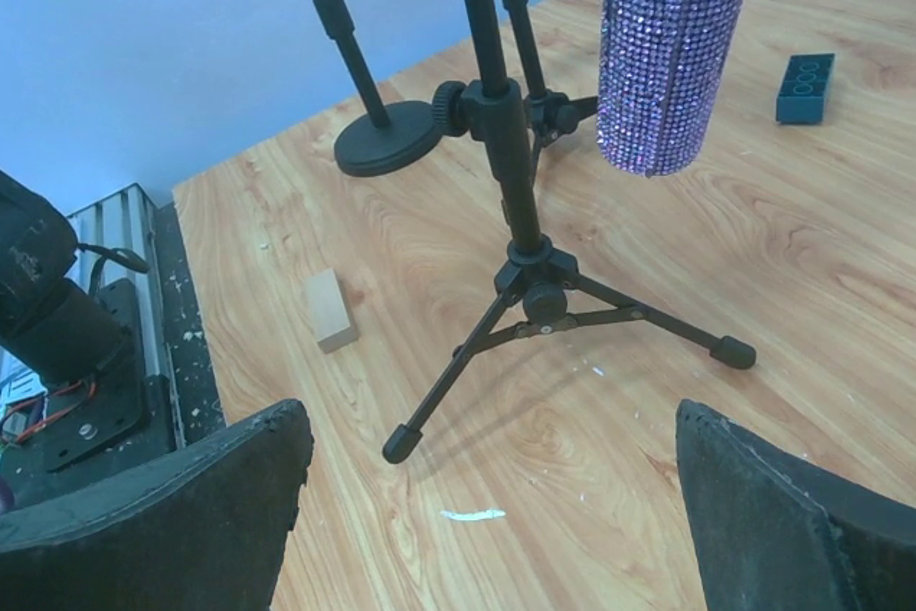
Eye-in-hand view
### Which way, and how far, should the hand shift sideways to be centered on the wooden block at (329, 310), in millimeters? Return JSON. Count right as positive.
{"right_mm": -124}

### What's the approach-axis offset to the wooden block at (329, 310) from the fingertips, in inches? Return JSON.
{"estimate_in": 8.4}

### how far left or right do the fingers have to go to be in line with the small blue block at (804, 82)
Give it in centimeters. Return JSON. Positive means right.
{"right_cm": 22.0}

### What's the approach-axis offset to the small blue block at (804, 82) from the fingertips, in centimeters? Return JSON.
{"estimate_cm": 35.5}

